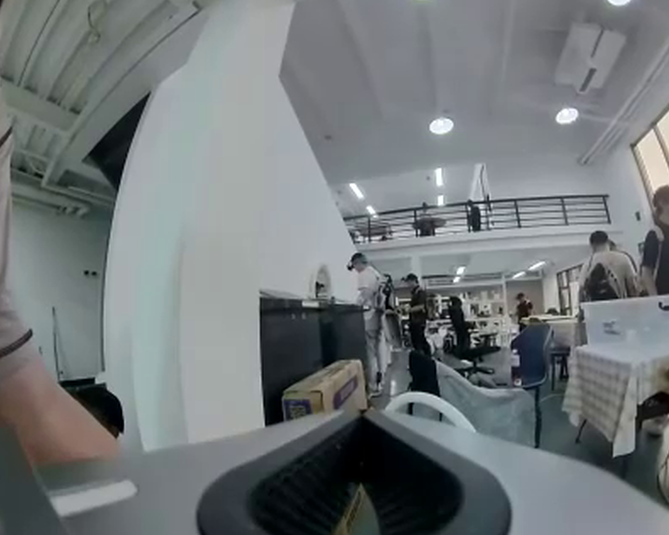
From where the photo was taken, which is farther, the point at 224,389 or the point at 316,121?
the point at 316,121

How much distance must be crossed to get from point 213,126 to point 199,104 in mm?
97

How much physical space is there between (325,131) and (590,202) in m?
6.866

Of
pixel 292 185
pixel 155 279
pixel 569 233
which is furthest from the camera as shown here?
pixel 569 233

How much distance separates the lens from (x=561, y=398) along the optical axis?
1.833 meters

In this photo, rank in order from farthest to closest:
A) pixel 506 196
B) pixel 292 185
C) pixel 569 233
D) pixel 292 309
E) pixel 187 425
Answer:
pixel 506 196 > pixel 569 233 > pixel 292 185 > pixel 292 309 > pixel 187 425

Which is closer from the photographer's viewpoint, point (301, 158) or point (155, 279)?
point (155, 279)

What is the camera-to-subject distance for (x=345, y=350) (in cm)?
170.8

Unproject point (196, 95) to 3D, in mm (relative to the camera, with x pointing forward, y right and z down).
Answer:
(589, -375, -457)

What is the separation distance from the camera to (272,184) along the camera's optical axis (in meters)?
2.449

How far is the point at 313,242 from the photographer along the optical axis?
3142 mm

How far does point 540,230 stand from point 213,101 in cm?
656.0

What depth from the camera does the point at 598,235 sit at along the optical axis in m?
1.693

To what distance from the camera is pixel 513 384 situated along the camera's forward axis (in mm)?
1398

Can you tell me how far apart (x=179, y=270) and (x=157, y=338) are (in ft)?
0.498

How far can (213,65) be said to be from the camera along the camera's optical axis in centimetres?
59.7

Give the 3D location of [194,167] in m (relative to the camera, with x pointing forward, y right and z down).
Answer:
(0.514, -0.304, -0.217)

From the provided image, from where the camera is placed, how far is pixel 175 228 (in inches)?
19.52

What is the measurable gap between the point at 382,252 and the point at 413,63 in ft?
14.078

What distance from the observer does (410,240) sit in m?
6.167

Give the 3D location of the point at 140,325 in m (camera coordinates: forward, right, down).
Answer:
(0.504, -0.439, 0.121)

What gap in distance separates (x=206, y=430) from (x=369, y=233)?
6365 mm

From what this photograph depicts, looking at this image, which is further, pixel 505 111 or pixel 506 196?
pixel 506 196
